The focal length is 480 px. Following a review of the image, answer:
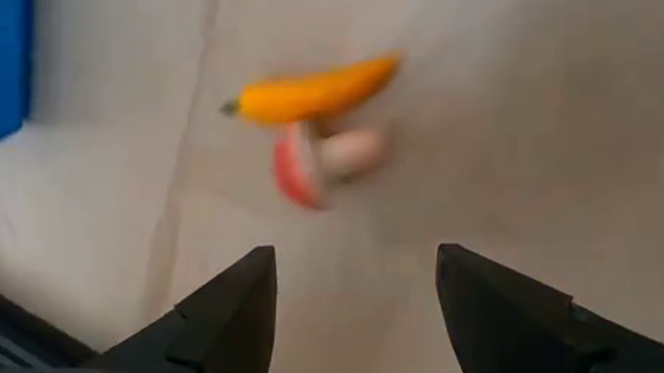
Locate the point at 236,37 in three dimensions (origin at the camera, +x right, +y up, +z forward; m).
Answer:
(-0.032, 0.050, 0.160)

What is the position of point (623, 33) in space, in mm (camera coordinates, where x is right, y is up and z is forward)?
(74, 39, 125)

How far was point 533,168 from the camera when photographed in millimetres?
142

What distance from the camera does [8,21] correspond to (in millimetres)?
173

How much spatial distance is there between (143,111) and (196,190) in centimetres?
3.7

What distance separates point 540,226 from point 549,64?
0.05m

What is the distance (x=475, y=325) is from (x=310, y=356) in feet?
0.39

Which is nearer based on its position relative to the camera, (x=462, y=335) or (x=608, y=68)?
(x=462, y=335)

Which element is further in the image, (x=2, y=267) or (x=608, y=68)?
(x=2, y=267)

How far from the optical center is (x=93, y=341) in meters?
0.24

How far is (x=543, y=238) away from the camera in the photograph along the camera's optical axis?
0.15 meters

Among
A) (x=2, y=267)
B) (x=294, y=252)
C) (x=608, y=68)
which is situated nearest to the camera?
(x=608, y=68)

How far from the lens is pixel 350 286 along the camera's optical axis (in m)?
0.18

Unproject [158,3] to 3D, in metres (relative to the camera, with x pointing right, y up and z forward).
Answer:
(-0.061, 0.064, 0.165)

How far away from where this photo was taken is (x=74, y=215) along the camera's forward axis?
21.3 centimetres

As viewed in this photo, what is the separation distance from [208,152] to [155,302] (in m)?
0.08

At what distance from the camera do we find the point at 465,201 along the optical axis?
0.498 feet

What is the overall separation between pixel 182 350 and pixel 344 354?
0.449 ft

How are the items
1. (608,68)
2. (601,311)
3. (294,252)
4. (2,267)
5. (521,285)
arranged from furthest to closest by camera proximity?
1. (2,267)
2. (294,252)
3. (601,311)
4. (608,68)
5. (521,285)

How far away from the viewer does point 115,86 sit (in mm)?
182

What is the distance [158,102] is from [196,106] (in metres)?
0.02

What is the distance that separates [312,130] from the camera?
0.15m

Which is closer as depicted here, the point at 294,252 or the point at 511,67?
the point at 511,67
